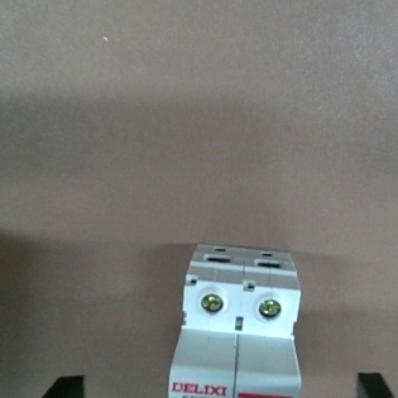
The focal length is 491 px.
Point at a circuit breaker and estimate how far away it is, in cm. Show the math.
Location: (233, 377)
Edges: (170, 375), (300, 384)
Apparent size = √((300 − 170)² + (384 − 375)²) = 130 px
Actual size ≈ 3.5 cm
Distance = focal length × actual size ÷ apparent size = 491 × 3.5 ÷ 130 = 13.2 cm
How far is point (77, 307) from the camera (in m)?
0.19
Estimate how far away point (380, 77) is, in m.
0.17
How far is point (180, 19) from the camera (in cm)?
16.9
